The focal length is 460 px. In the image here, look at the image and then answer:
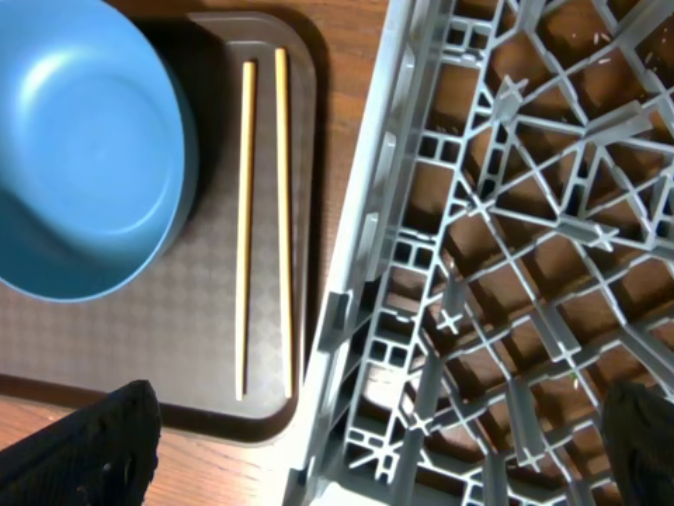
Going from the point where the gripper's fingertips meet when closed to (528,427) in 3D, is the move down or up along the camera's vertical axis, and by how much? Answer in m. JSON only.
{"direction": "down", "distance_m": 0.056}

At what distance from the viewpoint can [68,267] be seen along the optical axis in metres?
0.36

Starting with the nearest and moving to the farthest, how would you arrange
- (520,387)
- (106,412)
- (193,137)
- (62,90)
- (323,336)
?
(106,412), (323,336), (520,387), (193,137), (62,90)

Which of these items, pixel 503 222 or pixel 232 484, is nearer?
pixel 503 222

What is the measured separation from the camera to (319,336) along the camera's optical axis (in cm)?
21.9

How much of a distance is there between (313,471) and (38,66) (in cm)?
33.7

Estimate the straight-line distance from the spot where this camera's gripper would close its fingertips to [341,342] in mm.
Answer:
142

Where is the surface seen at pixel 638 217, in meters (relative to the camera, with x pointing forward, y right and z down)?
(0.245, 0.171, -0.020)

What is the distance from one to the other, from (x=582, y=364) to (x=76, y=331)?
1.230 feet

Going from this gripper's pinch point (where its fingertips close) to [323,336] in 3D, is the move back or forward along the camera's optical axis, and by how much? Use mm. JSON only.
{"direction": "forward", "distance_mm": 128}

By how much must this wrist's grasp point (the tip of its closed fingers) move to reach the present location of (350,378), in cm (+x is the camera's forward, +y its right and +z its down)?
(21.2, 0.3, 5.0)

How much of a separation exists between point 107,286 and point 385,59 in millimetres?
241

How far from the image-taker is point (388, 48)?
0.19 meters

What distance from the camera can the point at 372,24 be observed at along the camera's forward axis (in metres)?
0.29

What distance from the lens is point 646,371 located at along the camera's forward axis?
26.5 centimetres

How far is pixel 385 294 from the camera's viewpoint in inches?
11.77

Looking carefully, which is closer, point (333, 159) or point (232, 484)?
point (333, 159)

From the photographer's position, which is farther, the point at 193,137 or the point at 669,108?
the point at 193,137

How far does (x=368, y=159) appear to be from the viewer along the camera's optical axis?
0.656ft

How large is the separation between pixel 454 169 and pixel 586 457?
20.4 cm

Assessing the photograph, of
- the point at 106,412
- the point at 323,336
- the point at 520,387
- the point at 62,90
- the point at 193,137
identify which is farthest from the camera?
the point at 62,90

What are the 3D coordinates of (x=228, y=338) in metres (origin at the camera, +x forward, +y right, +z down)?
(0.343, -0.079, 0.063)

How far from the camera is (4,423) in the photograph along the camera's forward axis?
16.54 inches

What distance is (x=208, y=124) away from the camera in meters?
0.33

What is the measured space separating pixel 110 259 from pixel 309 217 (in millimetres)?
161

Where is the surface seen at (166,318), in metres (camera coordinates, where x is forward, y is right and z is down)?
(0.357, -0.129, 0.050)

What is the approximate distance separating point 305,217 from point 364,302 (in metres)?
0.07
